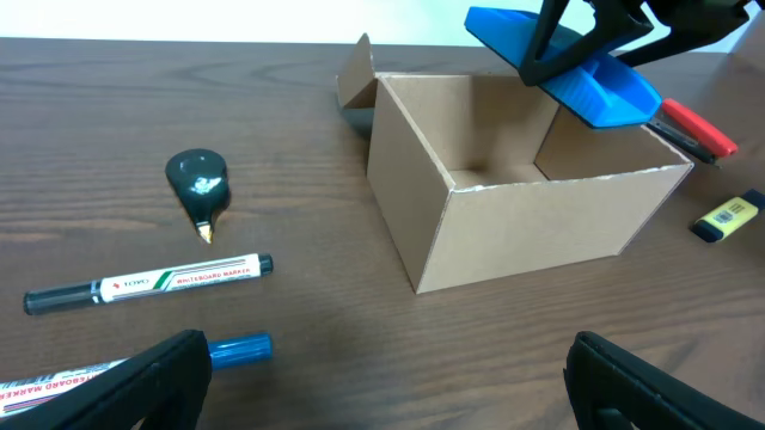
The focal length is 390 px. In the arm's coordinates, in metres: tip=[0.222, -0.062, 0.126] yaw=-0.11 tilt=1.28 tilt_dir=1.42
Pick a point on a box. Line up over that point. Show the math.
Box: at (516, 192)
Going straight down, the gripper lands: below the image
Error right in the image ≈ 0.083 m
Error up in the image ≈ 0.129 m
Image right, in the arm's axes = (cos(yaw), sin(yaw)) = (cos(-0.11), sin(-0.11)) = (0.994, -0.110)
Image up, in the arm's axes = (-sin(yaw), cos(yaw)) = (0.110, 0.994)
Move = error right · image right + error up · image up = 0.083 · (0.994, -0.110) + 0.129 · (0.110, 0.994) = (0.097, 0.119) m
Target = tip + move = (0.222, -0.062) + (0.097, 0.119) = (0.319, 0.057) m
Length of the move = √(0.097² + 0.119²) = 0.154 m
Lined up already (within 0.02 m)? 0.154 ≥ 0.02, so no
